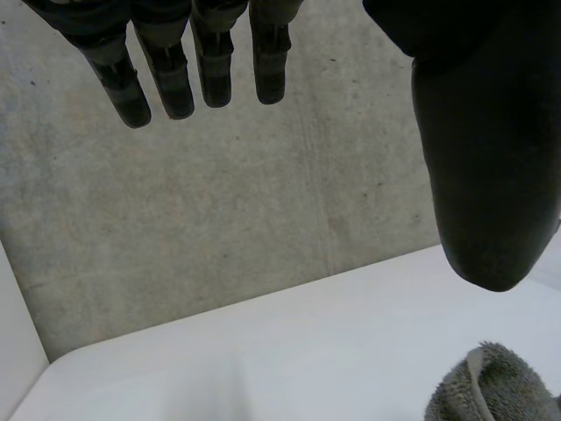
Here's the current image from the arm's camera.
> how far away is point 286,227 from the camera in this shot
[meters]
0.696
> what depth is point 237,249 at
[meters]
0.681
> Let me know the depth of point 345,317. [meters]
0.574
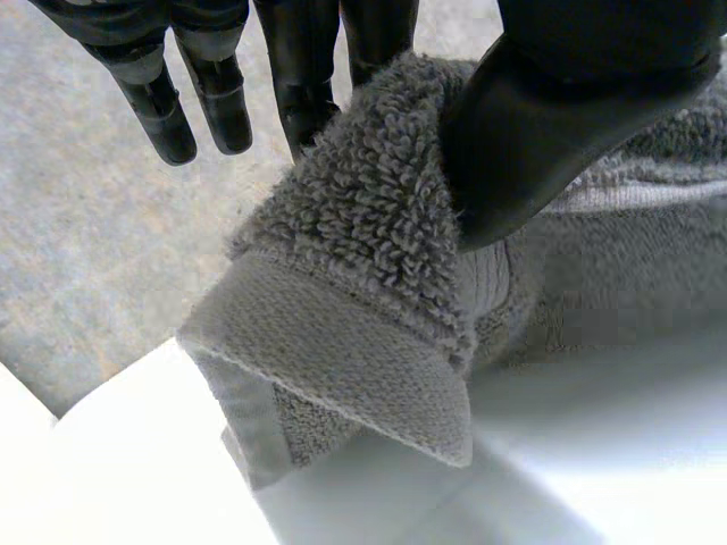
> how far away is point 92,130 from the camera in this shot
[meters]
0.566
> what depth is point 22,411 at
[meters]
0.531
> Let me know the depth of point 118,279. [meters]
0.606
